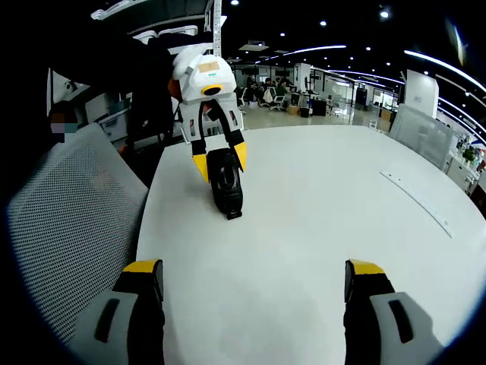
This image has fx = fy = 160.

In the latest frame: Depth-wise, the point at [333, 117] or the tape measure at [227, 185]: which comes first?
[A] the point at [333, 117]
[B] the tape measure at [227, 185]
[B]
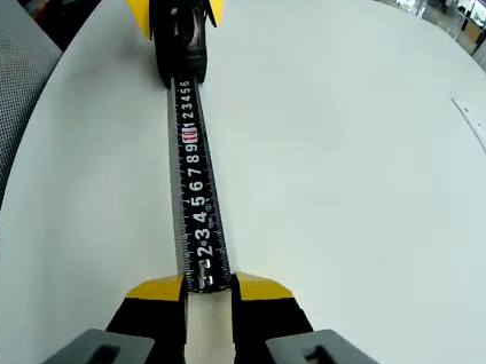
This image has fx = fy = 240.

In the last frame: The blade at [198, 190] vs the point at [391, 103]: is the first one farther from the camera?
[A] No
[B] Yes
[A]
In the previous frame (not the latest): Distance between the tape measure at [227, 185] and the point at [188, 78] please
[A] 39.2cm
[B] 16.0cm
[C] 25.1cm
[B]
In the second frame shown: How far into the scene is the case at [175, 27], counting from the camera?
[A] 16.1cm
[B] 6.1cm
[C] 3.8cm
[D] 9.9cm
[A]
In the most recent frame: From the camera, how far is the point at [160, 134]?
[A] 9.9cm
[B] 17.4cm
[B]
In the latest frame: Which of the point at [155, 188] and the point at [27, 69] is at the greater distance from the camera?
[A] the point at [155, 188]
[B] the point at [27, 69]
[B]
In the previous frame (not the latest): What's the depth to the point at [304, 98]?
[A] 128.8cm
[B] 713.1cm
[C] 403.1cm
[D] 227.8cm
[C]
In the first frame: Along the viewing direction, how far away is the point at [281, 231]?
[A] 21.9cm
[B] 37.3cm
[A]
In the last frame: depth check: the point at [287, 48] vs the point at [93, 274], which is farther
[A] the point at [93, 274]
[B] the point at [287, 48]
[B]
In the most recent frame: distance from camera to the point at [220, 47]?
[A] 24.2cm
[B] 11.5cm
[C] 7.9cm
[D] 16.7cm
[A]
